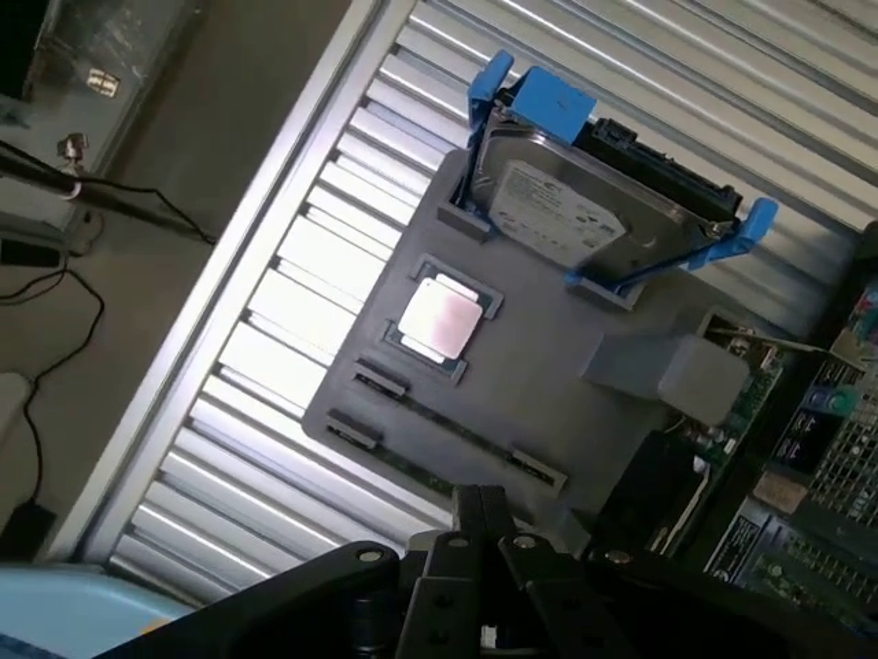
the square silver processor at (x=443, y=312) distance to camera: 33.1 centimetres
the square silver processor at (x=443, y=312) physical width: 4.3 centimetres
